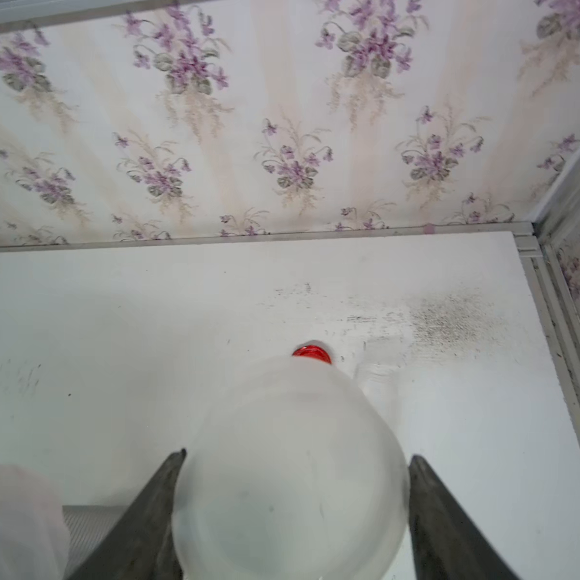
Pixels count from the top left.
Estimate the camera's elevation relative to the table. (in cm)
It's 49.1cm up.
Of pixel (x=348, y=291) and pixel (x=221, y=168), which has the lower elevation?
It's pixel (x=348, y=291).
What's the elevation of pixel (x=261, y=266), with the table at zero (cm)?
It's 0.0cm up.
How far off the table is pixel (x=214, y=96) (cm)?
Its height is 23.1cm.
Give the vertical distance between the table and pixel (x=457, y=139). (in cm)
It's 14.3cm up.
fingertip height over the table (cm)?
The drop is 38.4cm.
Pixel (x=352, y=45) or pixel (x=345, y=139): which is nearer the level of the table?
It's pixel (x=345, y=139).
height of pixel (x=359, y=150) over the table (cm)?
It's 13.6cm up.
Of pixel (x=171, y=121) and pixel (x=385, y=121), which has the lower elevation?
Pixel (x=385, y=121) is lower.
